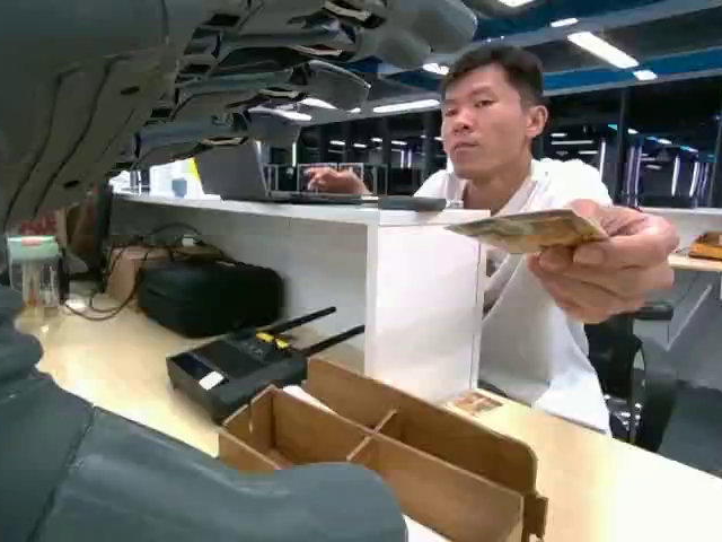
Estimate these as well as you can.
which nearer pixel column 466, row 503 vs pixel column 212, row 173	Pixel column 466, row 503.
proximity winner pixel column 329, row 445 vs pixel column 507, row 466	Pixel column 507, row 466.
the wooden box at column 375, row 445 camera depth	30cm.
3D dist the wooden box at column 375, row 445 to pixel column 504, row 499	9cm.
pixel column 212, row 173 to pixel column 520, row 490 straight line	69cm.
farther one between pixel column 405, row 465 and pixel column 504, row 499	Pixel column 405, row 465.
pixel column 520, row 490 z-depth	26cm.
